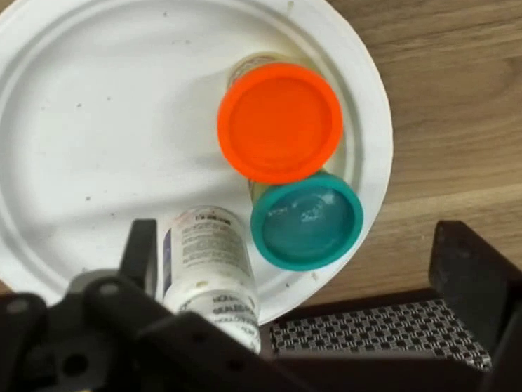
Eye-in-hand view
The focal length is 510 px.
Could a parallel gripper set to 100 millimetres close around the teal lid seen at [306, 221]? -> yes
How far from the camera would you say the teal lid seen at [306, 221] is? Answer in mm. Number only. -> 237
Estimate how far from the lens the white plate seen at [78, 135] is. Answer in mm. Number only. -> 260
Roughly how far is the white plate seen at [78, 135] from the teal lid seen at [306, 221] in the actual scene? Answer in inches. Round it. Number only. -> 5
